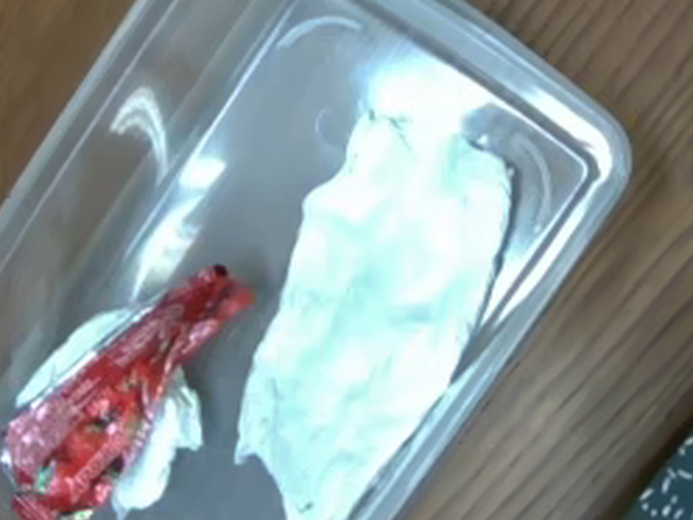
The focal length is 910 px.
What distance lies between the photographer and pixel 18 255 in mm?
384

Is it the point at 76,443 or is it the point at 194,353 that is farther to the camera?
the point at 194,353

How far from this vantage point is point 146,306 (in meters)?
0.413

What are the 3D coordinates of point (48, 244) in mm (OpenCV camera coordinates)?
(-137, -8, 419)

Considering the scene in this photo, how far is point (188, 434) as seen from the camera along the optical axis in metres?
0.435

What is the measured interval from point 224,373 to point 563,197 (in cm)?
17.9

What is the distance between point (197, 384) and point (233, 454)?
1.46 inches

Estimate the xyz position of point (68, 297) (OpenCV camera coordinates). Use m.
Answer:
(-0.140, 0.018, 0.464)

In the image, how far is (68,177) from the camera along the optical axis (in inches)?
14.58

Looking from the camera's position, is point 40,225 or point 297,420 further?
point 297,420

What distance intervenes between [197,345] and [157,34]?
0.140 metres

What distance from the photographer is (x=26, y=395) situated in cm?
44.9

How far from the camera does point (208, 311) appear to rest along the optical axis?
41.0 centimetres

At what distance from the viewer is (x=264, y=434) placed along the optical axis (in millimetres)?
420

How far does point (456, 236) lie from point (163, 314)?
0.133 meters

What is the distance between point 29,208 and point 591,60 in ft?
0.802

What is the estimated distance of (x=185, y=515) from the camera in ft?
1.486

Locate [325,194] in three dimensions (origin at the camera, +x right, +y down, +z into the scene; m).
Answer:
(-0.010, -0.031, 0.419)

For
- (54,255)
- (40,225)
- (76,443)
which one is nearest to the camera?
(40,225)

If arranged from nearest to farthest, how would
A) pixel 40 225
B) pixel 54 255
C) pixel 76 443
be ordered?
pixel 40 225 < pixel 76 443 < pixel 54 255

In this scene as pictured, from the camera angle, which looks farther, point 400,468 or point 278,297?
point 278,297

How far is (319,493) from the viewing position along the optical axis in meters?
0.406

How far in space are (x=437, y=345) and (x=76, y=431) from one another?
0.165 m
